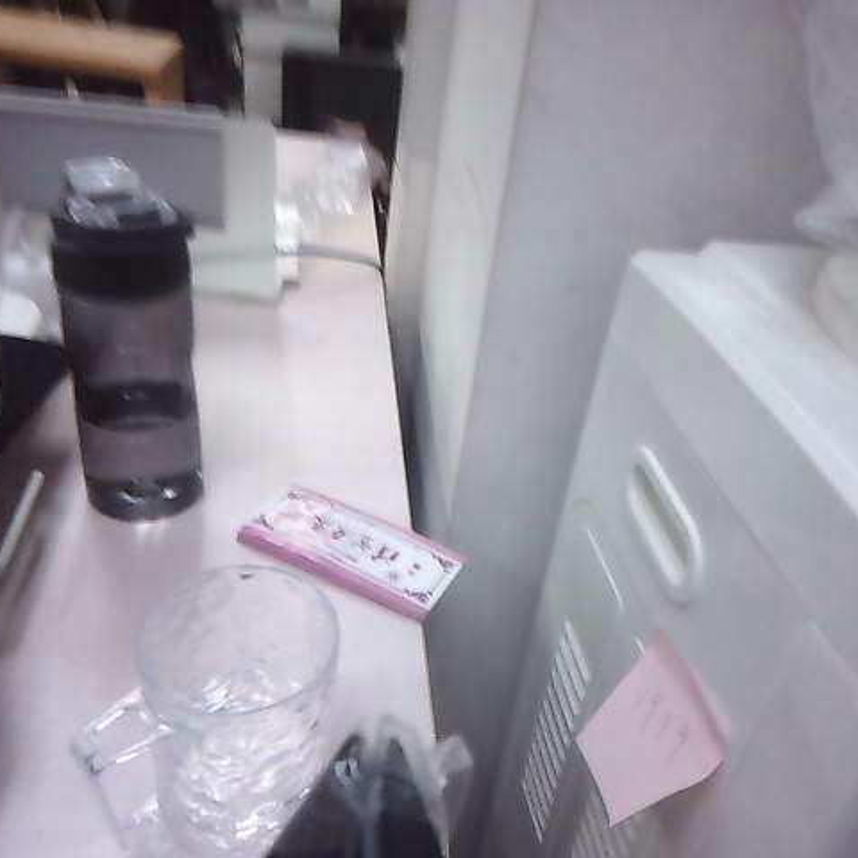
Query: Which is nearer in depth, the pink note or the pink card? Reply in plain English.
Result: In this photo, of the pink note and the pink card, the one closer to the camera is the pink note.
